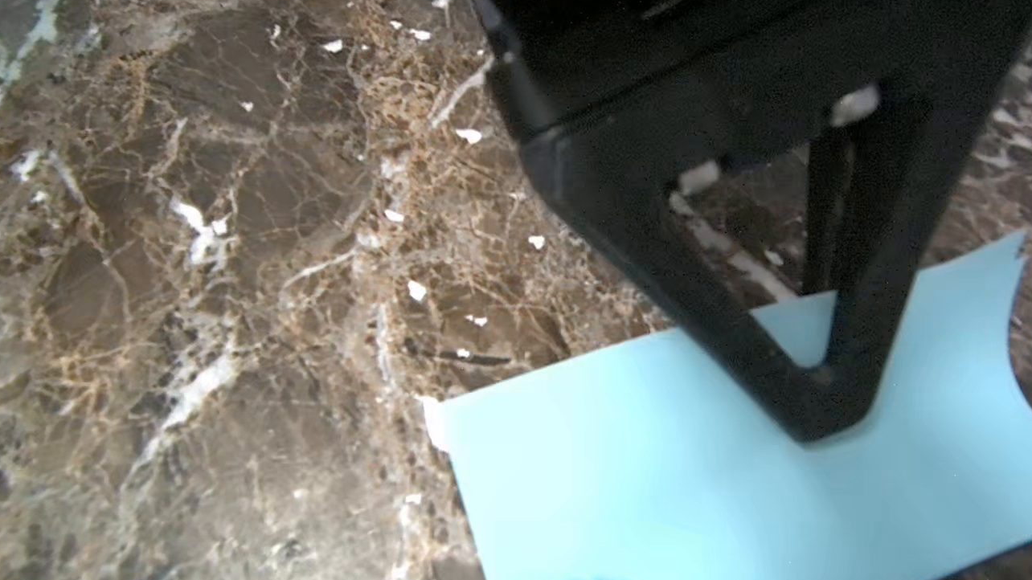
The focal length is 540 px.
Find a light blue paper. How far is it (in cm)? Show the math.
Location: (640, 492)
Endpoints: (485, 574), (1021, 395)
Size in pixels = sqrt((1021 - 485)^2 + (574 - 395)^2) = 565 px
Real size: about 12.1 cm
Distance = focal length * real size / size in pixels = 540 * 12.1 / 565 = 11.6 cm
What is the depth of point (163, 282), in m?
0.144
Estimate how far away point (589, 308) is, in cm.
13.5
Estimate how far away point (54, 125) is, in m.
0.177
